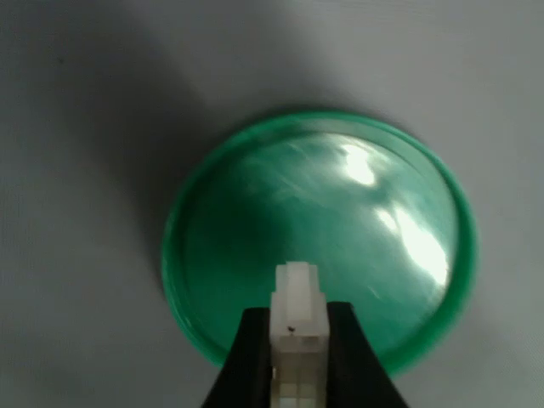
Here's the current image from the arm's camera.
The surface at x=480, y=28 is at a depth of 128 mm.
A straight line from the surface at x=480, y=28 to the surface at x=347, y=25 would be 33 mm long.
Measured from the camera, the surface at x=362, y=46 is 129 mm away.
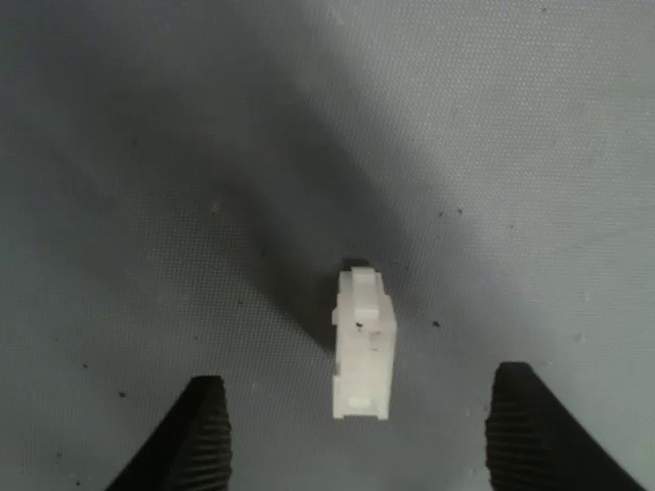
The surface at x=270, y=71 is at a depth of 131 mm.
A straight line from the surface at x=311, y=284 to the surface at x=170, y=35 would be 64 mm long.
Measured from the camera, the surface at x=614, y=102 is 133 mm away.
